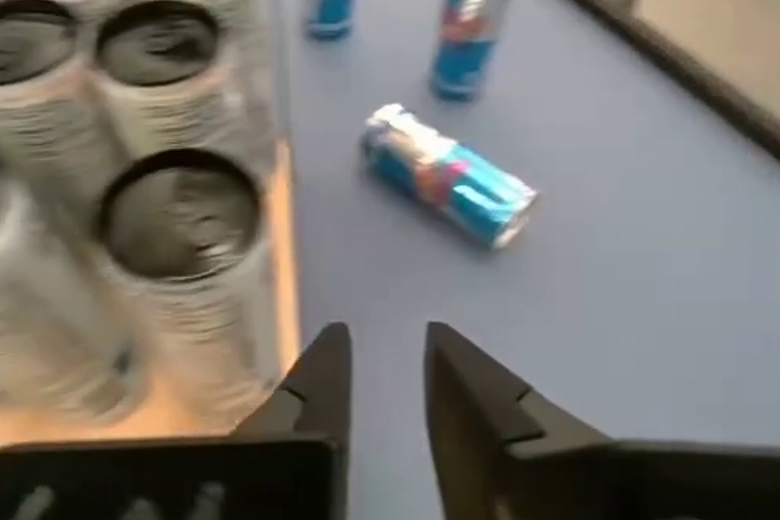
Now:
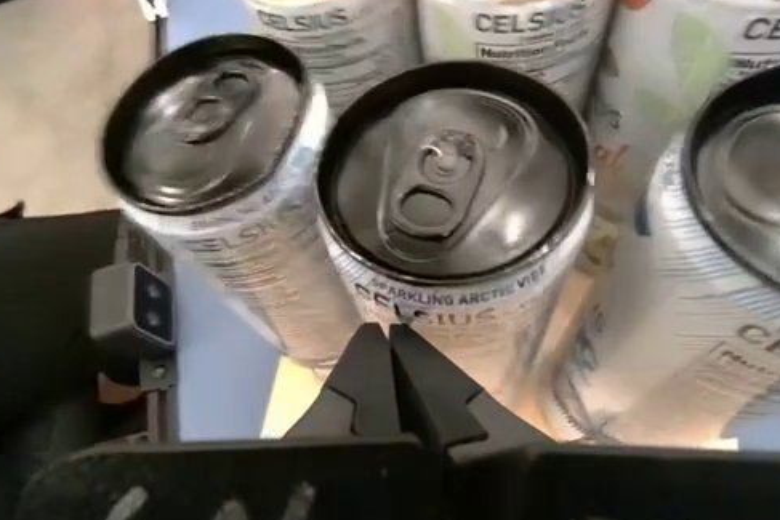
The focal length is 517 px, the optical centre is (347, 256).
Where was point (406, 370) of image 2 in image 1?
on the gripper
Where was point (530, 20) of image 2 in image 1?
[29, 111]
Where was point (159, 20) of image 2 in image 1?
out of view
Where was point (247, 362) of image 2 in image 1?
out of view
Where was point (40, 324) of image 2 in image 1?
out of view
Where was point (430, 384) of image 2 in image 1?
on the gripper
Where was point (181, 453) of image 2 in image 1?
on the gripper
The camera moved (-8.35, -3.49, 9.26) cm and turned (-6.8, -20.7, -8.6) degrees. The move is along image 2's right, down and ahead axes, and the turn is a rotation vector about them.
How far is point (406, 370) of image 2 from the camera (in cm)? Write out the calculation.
In image 1: it moves with the camera, so can't triangulate
Depth by eye: about 8.3 cm
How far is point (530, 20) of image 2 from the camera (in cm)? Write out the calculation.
In image 1: (29, 111)
Lens distortion: small
With the camera's turn undone = (29, 111) rotated by (6.8, 20.7, 8.6) degrees = (265, 36)
Parallax in x = 265 - 530 = -265 px
Pixels from centre = 265 - 347 = -82 px
Depth = (focal length * move right - pixels from centre * move ahead) / parallax = (517 * (-8.35) - (-82) * 9.26) / (-265) = (-4316.95 - (-759.32)) / (-265) = -3557.63 / (-265) = 13.4 cm
